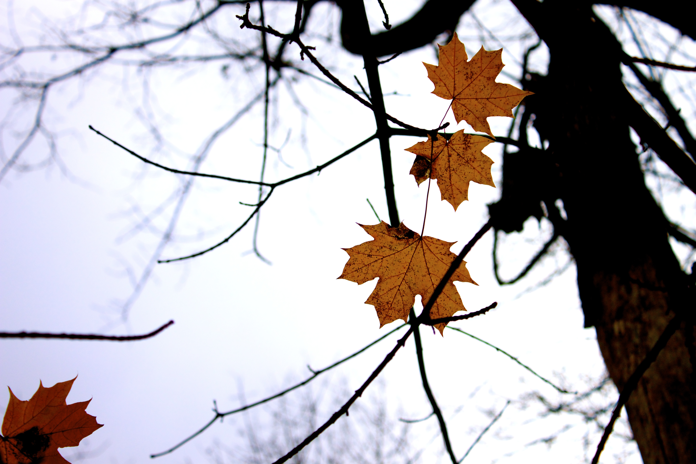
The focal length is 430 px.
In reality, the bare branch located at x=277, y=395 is 0.4 cm wide.
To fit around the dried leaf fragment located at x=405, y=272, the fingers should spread 11.7 cm.
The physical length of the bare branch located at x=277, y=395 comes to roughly 27.9 cm.
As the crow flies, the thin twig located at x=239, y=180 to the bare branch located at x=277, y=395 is 22.0 cm.
